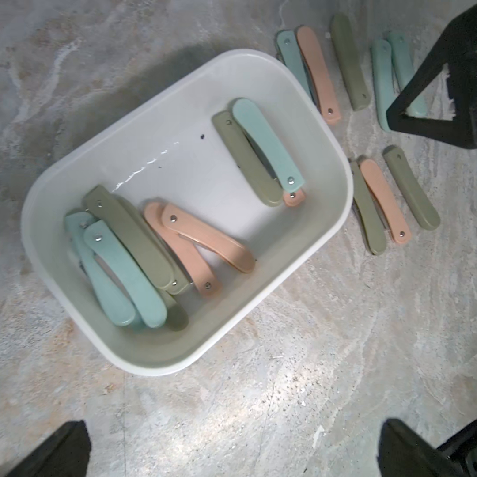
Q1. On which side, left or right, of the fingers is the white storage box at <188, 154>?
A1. Left

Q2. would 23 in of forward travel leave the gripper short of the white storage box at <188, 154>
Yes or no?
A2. No

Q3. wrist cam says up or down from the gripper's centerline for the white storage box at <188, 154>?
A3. Up

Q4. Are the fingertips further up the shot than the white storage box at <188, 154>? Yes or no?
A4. No

